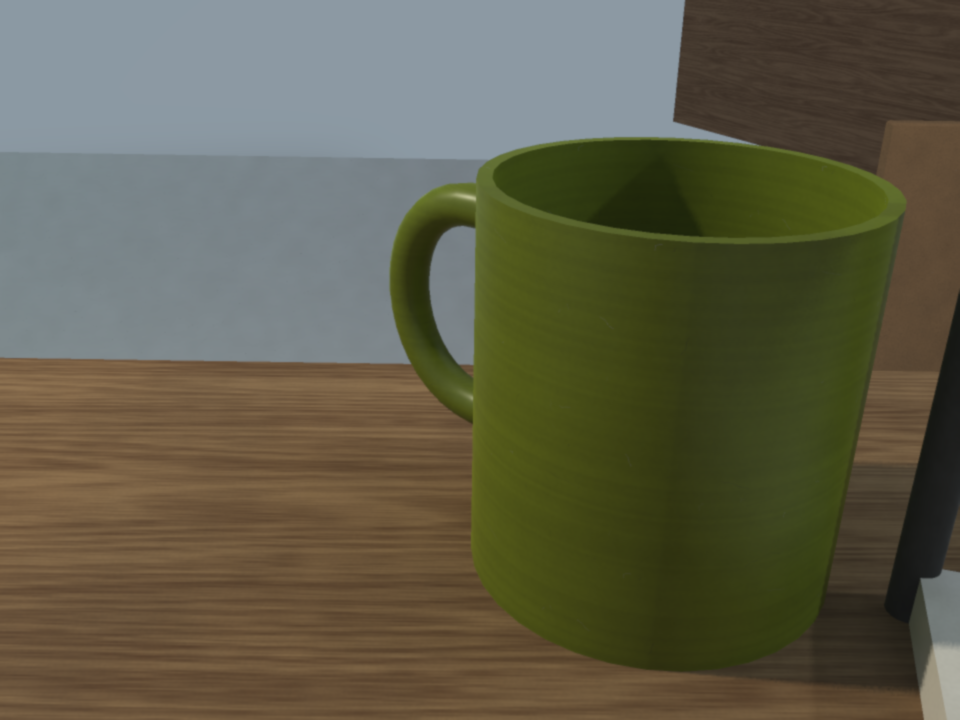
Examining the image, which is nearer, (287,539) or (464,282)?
(287,539)

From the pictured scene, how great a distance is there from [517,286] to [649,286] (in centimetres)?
2.5

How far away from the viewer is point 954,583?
0.19 m

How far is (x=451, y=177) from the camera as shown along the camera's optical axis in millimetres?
4315

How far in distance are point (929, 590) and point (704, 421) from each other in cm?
6.7

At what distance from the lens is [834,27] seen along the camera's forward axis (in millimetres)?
4488

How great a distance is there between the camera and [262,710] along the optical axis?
0.17 metres

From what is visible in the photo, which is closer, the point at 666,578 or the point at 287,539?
the point at 666,578

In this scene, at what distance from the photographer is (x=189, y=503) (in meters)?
0.23

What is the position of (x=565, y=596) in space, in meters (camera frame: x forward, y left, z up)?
(0.181, -0.016, -0.045)

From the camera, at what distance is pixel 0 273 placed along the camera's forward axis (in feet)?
10.11

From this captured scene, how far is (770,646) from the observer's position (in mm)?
184

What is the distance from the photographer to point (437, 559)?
0.21 meters

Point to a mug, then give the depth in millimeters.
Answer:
[658, 384], 157 millimeters

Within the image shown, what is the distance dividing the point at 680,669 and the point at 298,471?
0.11 metres

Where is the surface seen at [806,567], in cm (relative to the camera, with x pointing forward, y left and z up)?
(18.1, -6.2, -3.9)

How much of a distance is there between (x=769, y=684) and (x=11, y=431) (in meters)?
0.20
